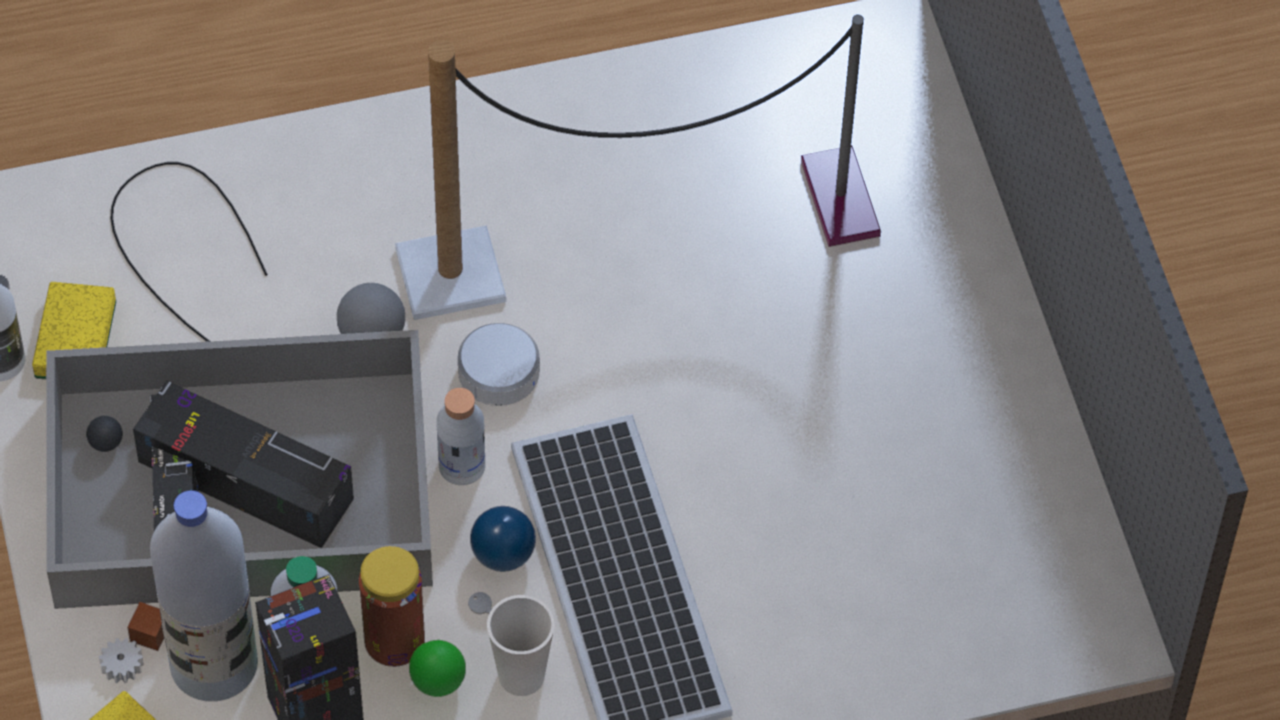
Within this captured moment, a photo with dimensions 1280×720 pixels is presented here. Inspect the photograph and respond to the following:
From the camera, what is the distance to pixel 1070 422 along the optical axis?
432.6cm

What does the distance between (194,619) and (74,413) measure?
402 mm

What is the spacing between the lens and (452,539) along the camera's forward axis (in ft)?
13.912

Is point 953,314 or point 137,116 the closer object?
point 953,314

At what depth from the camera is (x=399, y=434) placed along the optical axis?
4.303 metres

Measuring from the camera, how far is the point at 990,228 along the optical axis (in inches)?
175.39

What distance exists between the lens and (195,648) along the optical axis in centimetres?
404.5

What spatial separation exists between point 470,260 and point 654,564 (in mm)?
414

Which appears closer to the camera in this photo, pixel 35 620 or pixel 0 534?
pixel 35 620

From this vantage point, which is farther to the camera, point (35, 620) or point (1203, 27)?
point (1203, 27)

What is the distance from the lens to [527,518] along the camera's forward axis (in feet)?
13.763

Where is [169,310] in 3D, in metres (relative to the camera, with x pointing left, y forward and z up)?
(0.494, 4.381, 0.052)

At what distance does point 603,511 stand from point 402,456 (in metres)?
0.219

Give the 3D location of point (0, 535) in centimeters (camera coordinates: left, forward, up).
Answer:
(76.7, 501.0, -21.1)

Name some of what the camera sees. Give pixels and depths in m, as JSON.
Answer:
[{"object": "box", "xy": [248, 464], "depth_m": 4.203}, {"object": "bottle", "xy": [204, 600], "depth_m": 3.964}]

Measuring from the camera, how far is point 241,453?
420.9 centimetres

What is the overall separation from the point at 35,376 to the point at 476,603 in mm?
533

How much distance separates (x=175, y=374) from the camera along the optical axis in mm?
4307
